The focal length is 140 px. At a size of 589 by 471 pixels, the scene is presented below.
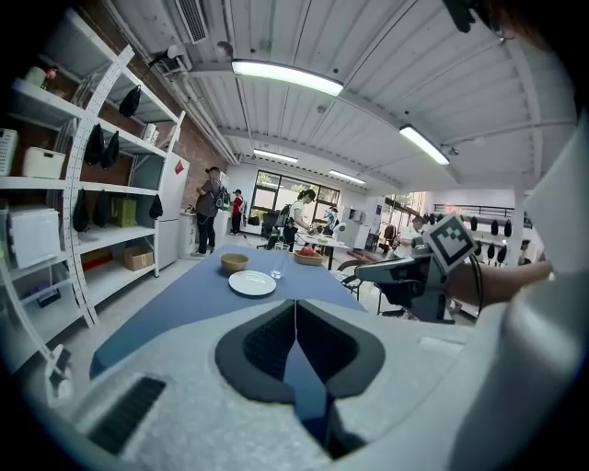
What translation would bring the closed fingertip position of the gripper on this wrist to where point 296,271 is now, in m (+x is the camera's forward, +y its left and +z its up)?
(0.522, 0.000, -0.128)

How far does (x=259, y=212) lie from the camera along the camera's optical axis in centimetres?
495.0

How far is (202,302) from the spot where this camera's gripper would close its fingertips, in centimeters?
32.3

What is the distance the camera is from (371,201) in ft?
16.992

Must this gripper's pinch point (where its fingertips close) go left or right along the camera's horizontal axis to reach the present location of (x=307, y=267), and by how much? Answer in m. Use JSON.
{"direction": "right", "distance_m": 0.059}

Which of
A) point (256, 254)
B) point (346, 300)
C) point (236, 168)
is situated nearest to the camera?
point (346, 300)

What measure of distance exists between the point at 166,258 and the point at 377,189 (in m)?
6.123

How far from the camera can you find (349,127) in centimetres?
213.6

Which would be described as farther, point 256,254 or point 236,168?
point 236,168

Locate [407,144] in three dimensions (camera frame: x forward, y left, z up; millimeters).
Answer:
(1996, -2178, 1715)

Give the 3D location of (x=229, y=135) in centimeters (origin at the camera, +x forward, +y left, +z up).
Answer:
(282.2, 160.8, 239.1)

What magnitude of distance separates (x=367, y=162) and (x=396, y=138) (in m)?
1.350

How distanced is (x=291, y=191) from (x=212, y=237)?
3228 mm

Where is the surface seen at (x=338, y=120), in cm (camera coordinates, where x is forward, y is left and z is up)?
(204.7, -77.4, 201.9)

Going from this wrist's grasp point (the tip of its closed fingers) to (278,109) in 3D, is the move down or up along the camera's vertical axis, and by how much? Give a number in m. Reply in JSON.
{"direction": "up", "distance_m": 2.302}

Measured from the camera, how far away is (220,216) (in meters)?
3.507

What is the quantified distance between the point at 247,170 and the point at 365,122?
410.8 cm

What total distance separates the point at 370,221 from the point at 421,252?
5.974 meters

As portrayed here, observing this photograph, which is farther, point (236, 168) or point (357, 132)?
point (236, 168)

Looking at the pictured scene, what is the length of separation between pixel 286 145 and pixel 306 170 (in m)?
1.844

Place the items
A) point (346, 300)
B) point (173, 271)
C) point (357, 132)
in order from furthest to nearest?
point (357, 132) → point (173, 271) → point (346, 300)

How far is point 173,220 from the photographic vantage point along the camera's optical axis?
1.557 meters

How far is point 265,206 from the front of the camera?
492.7cm

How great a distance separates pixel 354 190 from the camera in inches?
202.80

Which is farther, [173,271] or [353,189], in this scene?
[353,189]

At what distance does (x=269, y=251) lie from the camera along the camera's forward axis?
0.856 m

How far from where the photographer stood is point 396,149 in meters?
2.288
